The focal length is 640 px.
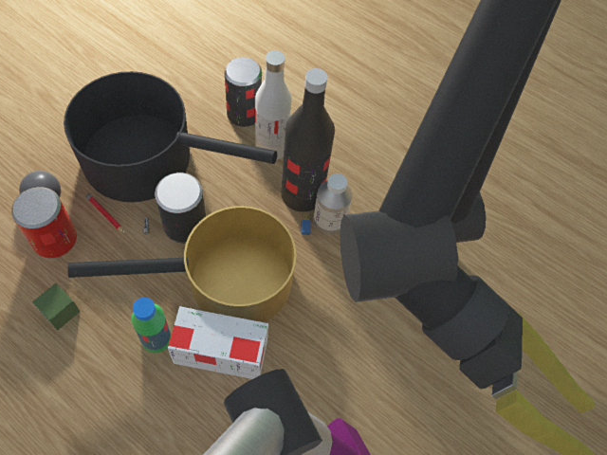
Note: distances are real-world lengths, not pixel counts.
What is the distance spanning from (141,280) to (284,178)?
288 millimetres

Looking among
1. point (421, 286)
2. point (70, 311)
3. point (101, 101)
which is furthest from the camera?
point (101, 101)

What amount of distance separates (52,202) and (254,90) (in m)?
0.39

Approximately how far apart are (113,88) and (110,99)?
25 mm

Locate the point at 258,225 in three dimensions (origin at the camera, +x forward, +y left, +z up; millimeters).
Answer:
(1038, 74, 4)

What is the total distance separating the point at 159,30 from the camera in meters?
1.30

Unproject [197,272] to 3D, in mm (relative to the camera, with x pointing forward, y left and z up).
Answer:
(1039, 174, -74)

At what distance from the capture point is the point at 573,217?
1144 millimetres

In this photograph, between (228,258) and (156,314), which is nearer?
(156,314)

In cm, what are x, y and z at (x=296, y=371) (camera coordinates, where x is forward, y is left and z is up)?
(97.5, 1.1, -22.1)

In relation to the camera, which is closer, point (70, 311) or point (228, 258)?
point (70, 311)

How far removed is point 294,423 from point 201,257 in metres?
0.52

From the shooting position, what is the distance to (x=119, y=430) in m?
0.91

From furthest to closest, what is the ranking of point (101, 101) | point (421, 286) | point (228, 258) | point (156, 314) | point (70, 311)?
point (101, 101)
point (228, 258)
point (70, 311)
point (156, 314)
point (421, 286)

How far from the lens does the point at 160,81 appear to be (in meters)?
1.09

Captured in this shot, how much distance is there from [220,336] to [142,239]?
255 millimetres

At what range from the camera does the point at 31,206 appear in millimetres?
959

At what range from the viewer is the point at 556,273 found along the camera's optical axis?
1087mm

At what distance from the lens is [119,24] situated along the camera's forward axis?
4.278 feet

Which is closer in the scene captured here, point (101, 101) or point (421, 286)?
point (421, 286)

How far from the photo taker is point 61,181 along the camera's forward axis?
3.645 ft

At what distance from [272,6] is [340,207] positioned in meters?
0.57

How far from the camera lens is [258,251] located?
106.5 centimetres
